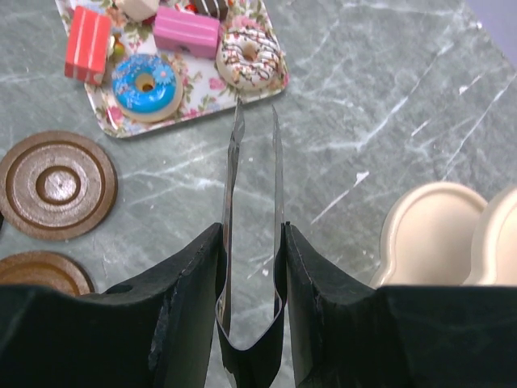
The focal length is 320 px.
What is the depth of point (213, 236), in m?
0.12
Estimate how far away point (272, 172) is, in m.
0.37
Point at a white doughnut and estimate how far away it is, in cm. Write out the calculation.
Pixel: (248, 52)
Edges: (217, 51), (279, 67)
Size in pixels = sqrt((279 - 217)^2 + (67 - 51)^2) = 64 px
Physical size: about 6.8 cm
Depth = focal length * physical size / size in pixels = 320 * 6.8 / 64 = 34.0 cm
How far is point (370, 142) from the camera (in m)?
0.39
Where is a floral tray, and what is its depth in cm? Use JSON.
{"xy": [207, 96], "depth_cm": 35.7}
